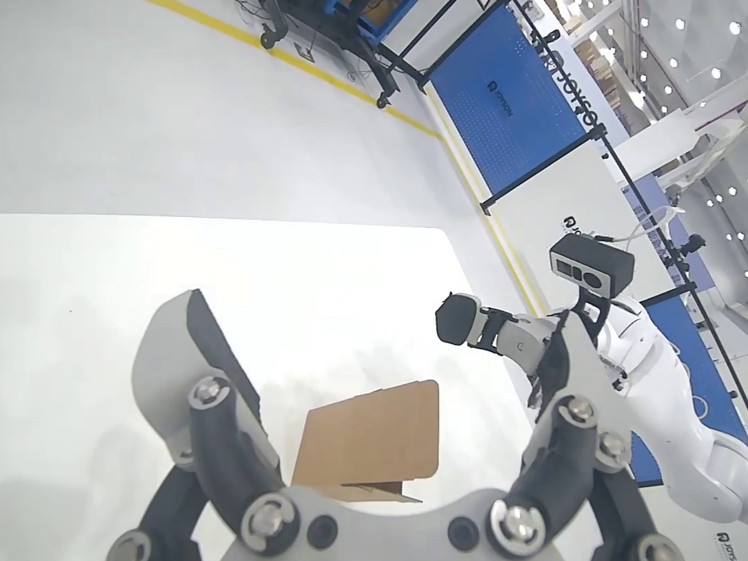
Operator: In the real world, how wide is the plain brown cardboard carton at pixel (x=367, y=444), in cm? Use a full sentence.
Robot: Width-wise, the plain brown cardboard carton at pixel (x=367, y=444) comes in at 9.1 cm.
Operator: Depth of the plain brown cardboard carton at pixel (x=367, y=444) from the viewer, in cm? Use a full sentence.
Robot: The plain brown cardboard carton at pixel (x=367, y=444) appears at a camera distance of 28.6 cm.
